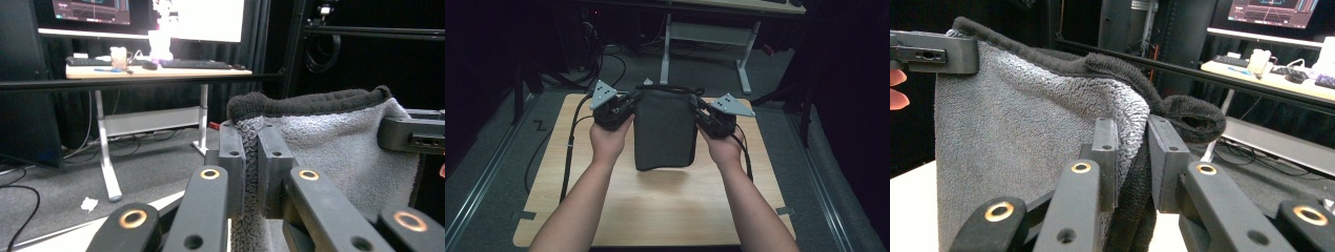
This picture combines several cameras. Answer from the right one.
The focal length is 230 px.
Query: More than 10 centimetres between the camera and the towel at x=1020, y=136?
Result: yes
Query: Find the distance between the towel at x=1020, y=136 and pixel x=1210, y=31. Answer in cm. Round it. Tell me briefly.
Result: The distance of the towel at x=1020, y=136 from pixel x=1210, y=31 is about 145 centimetres.
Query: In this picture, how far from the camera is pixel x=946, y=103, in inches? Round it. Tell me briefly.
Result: The depth of pixel x=946, y=103 is 7 inches.
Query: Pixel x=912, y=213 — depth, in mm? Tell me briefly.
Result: Along the camera's viewing axis, pixel x=912, y=213 is 388 millimetres out.
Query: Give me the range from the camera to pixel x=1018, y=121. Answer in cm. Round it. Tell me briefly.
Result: Pixel x=1018, y=121 has a depth from the camera of 15 centimetres.
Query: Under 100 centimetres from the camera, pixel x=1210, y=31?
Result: no
